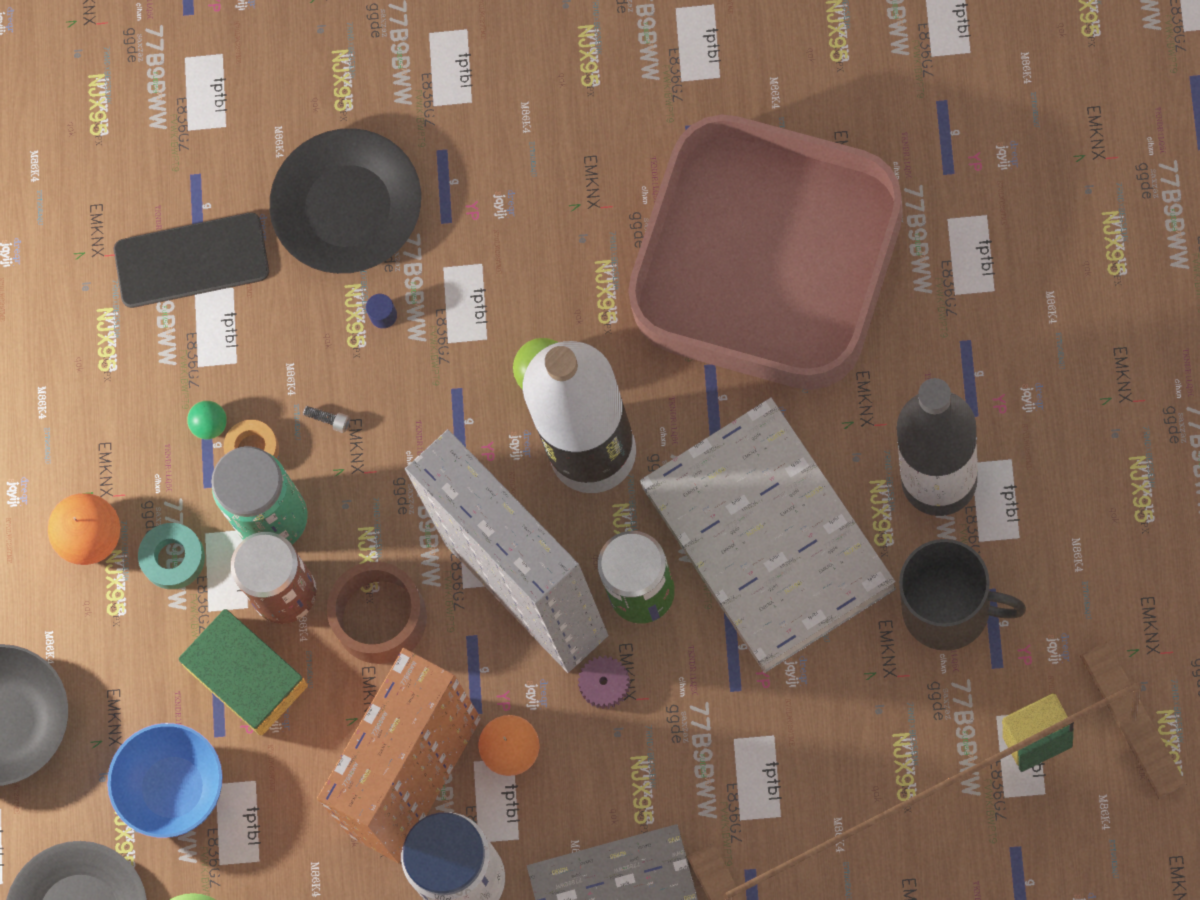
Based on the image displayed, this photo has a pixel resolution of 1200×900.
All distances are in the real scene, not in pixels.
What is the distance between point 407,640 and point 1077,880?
27.44 inches

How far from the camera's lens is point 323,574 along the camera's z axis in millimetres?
4037

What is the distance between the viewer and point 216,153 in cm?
417.2

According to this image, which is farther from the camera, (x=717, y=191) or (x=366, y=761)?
(x=717, y=191)

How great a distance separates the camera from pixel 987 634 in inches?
155.72

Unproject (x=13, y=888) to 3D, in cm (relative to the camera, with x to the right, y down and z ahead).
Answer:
(-57.9, 43.3, 396.2)

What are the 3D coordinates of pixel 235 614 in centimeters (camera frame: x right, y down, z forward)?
(-36.7, 16.6, 403.5)

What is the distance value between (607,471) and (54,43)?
776 mm

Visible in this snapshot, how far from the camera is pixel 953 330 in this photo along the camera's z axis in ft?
13.27

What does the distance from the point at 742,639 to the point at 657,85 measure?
596 mm

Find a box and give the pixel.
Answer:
(400, 754)

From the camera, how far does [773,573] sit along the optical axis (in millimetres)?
3960

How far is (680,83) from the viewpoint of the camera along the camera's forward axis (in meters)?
4.14

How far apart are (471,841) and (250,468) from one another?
434 mm

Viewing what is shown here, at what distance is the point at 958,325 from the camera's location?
404.4 cm

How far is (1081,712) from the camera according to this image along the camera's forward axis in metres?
3.76

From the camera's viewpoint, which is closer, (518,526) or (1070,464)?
(518,526)
